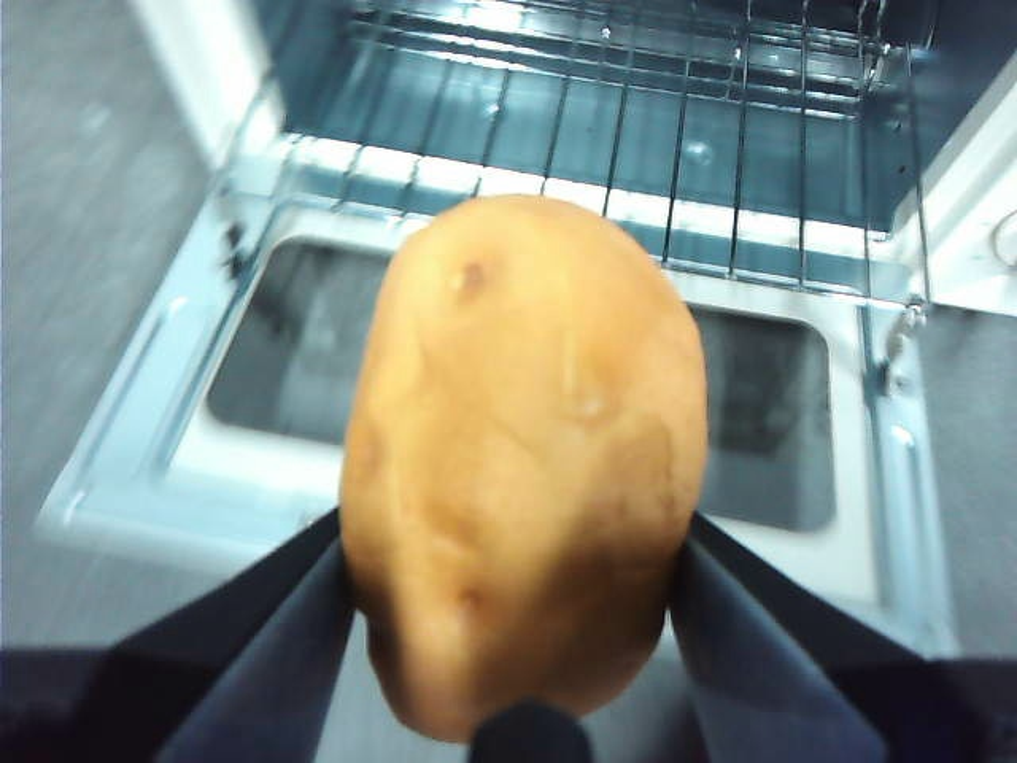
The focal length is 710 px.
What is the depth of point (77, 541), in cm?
27.1
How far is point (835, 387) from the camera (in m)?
0.320
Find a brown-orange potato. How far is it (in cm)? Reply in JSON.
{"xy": [525, 461], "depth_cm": 8.8}
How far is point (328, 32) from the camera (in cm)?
32.3
